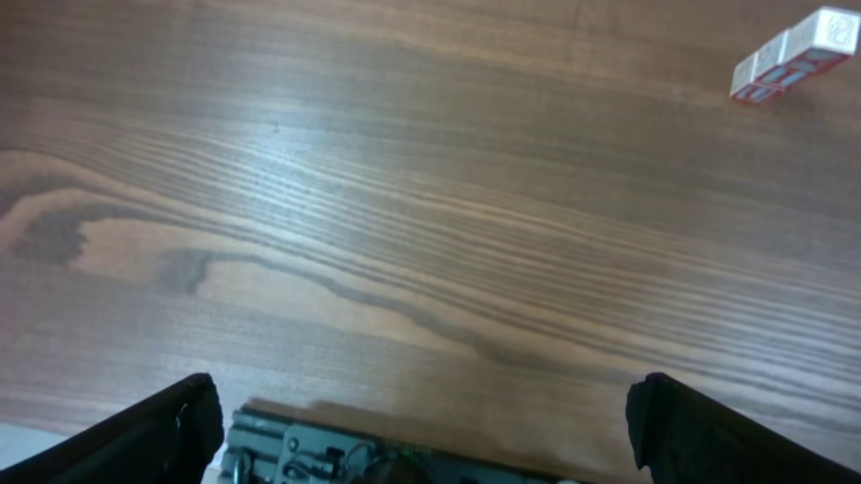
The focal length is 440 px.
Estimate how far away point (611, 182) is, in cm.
39.7
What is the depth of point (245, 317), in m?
0.397
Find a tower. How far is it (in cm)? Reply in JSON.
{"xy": [790, 57], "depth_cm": 33.8}
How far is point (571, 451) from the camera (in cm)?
37.6
